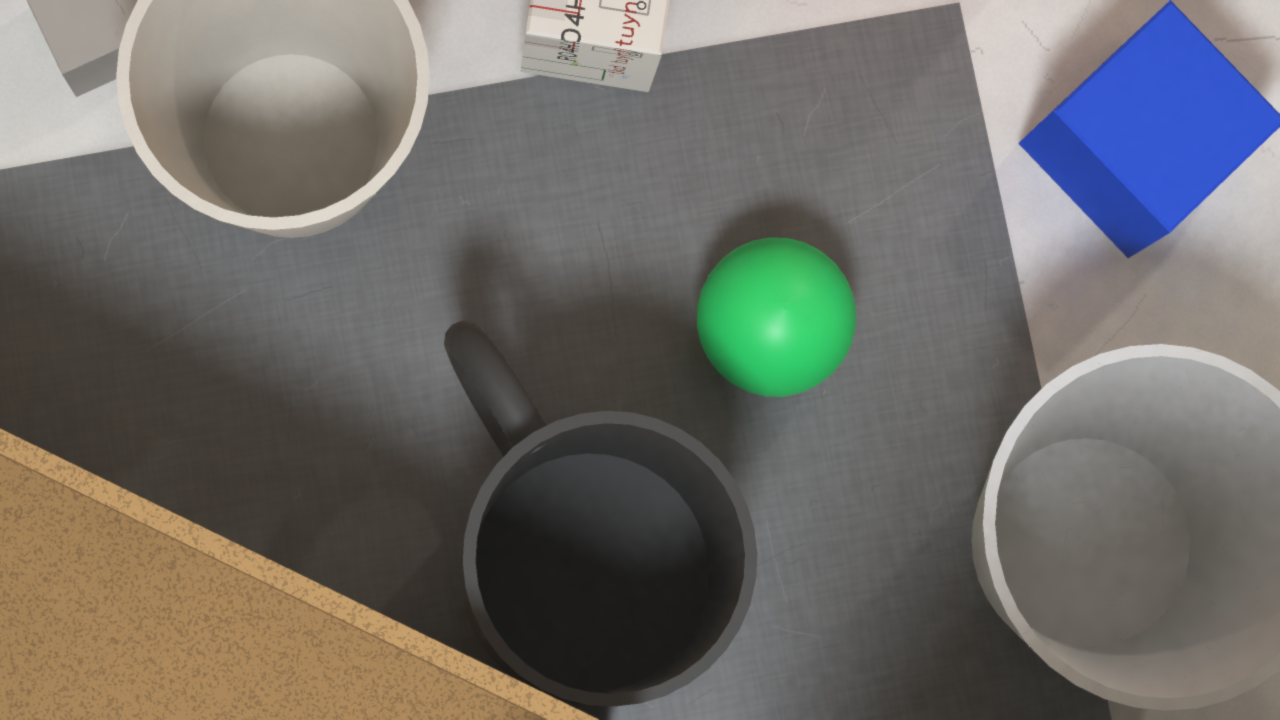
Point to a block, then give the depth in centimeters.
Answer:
[1152, 131], 69.7 centimeters

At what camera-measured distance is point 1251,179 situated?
74.4cm

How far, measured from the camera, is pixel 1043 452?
725 mm

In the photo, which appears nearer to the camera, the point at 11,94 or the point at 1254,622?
the point at 1254,622

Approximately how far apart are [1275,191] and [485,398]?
246 mm

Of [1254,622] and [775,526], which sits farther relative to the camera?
[775,526]

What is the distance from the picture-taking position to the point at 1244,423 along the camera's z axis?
672 millimetres

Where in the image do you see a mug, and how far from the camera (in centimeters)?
(598, 544), 71.3 centimeters

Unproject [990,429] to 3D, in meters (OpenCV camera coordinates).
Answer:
(0.097, 0.019, 0.729)

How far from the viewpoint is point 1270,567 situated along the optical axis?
26.67 inches

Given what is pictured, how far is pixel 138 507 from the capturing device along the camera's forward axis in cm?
59.0

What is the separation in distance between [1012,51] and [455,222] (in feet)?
0.54

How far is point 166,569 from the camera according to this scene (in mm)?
705

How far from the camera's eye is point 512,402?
641mm

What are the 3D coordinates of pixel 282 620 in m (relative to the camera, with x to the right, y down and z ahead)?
(-0.096, 0.070, 0.705)

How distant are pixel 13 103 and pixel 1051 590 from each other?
314 millimetres

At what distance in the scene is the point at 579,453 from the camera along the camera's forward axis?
2.338ft

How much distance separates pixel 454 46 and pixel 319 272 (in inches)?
2.90
